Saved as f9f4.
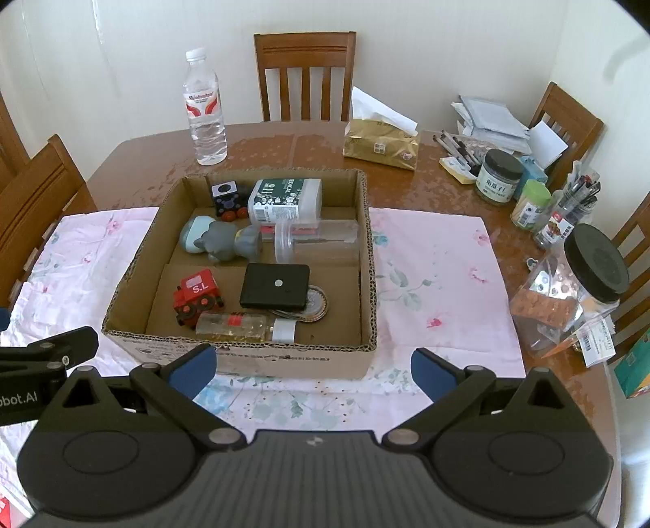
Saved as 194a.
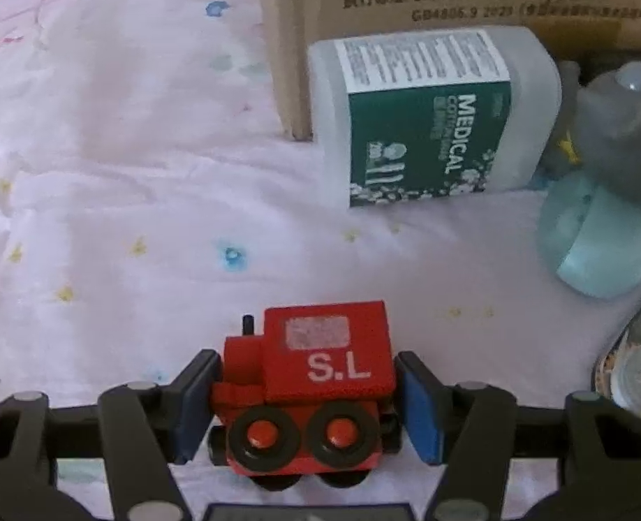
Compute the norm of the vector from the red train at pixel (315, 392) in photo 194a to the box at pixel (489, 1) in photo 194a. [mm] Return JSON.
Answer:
{"answer_mm": 150}
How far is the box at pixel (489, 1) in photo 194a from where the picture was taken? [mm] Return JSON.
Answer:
{"answer_mm": 169}
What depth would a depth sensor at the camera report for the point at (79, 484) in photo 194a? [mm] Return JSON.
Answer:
{"answer_mm": 142}
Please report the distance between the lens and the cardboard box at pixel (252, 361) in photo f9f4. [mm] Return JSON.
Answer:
{"answer_mm": 247}
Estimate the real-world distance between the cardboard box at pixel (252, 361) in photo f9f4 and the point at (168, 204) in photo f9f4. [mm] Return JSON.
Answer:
{"answer_mm": 235}
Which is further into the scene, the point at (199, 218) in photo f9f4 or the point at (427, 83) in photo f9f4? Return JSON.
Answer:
{"answer": "point at (427, 83) in photo f9f4"}
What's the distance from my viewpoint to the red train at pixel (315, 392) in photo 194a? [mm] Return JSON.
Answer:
{"answer_mm": 134}
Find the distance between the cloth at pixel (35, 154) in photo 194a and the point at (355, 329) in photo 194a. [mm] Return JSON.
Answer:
{"answer_mm": 174}
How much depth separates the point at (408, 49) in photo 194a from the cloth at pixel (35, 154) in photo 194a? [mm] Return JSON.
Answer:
{"answer_mm": 57}
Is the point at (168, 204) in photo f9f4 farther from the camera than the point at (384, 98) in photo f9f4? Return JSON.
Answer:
{"answer": false}
